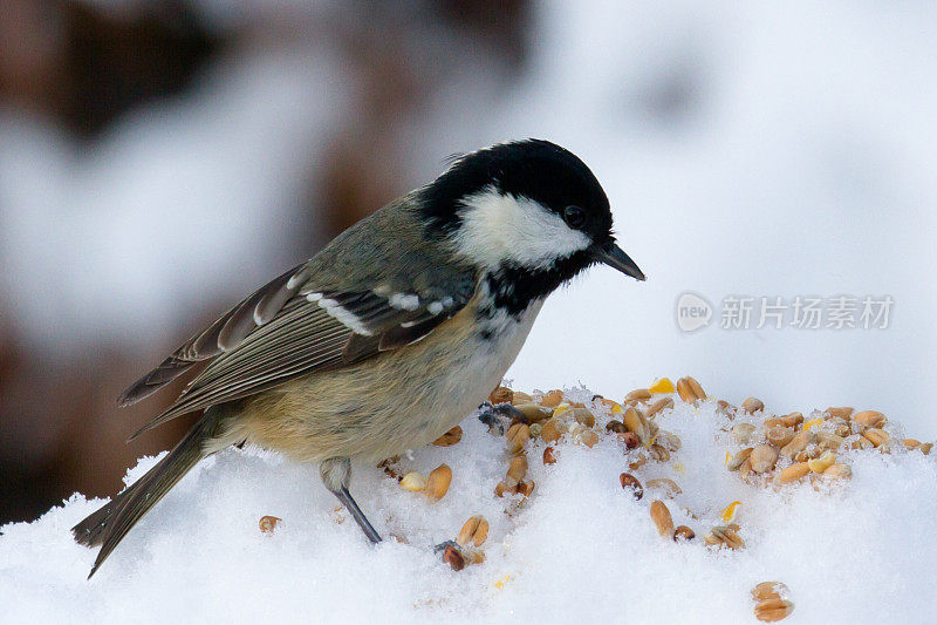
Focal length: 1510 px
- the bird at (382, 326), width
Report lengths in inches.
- 1.5 in
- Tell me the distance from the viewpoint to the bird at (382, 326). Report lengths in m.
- 0.255 m
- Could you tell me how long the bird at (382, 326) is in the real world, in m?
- 0.108 m
